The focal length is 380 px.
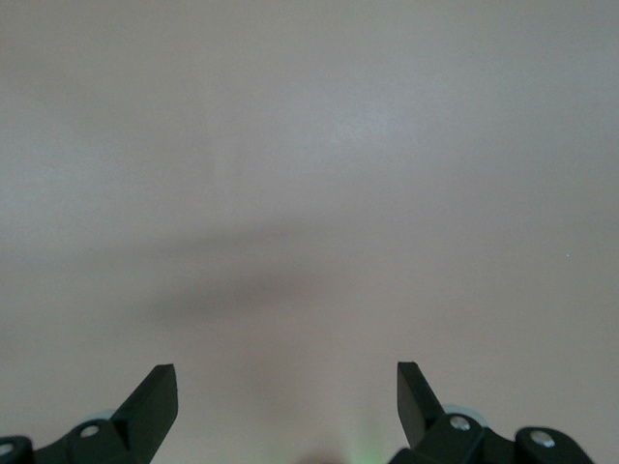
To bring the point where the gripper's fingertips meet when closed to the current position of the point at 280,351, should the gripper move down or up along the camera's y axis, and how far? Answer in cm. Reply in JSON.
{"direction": "down", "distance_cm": 14.6}

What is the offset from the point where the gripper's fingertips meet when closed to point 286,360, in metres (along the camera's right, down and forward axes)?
(-0.033, 0.162, 0.491)

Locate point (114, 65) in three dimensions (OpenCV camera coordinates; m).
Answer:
(-0.305, -0.260, 0.573)

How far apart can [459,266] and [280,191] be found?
12.68 inches

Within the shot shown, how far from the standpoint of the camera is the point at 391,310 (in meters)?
0.638

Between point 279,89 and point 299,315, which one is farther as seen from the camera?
point 299,315

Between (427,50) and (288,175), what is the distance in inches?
11.21

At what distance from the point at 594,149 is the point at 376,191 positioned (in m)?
0.353

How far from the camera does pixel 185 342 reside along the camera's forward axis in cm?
64.9

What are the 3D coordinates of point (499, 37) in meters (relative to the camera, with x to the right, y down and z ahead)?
(0.285, -0.299, 0.563)

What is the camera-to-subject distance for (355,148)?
0.594 metres

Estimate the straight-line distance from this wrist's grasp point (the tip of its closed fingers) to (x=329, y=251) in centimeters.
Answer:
46.1

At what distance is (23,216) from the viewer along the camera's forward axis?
0.611m

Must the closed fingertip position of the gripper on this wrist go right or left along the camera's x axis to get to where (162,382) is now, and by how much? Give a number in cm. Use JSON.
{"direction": "left", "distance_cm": 4.4}

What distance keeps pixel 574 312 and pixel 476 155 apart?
326 millimetres

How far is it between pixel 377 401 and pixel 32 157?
2.338ft

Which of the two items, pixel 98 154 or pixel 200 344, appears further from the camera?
pixel 200 344

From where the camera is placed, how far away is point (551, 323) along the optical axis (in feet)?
2.102

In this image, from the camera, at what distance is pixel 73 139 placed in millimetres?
592

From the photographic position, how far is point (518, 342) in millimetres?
647

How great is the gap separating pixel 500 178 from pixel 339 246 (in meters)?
0.281

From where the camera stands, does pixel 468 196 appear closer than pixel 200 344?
Yes

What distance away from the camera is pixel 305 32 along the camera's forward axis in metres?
0.564

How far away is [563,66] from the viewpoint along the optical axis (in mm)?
570

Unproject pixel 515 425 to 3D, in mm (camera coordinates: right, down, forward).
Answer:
(369, 350, 674)
